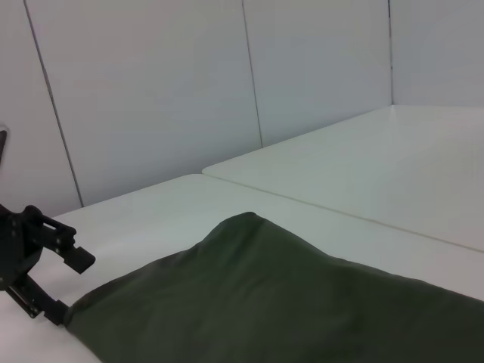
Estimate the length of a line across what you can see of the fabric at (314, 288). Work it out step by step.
Real size ≈ 31.2 cm
Edges: (99, 288), (439, 288)
Size in pixels = 439 − 99 = 340 px
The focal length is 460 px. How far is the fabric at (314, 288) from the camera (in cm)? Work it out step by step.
Depth = focal length × real size ÷ size in pixels = 460 × 31.2 ÷ 340 = 42.2 cm
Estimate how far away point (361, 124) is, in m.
1.052
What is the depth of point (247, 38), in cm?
92.9
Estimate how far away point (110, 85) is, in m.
0.800
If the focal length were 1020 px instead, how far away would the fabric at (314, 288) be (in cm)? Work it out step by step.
Depth = focal length × real size ÷ size in pixels = 1020 × 31.2 ÷ 340 = 93.6 cm
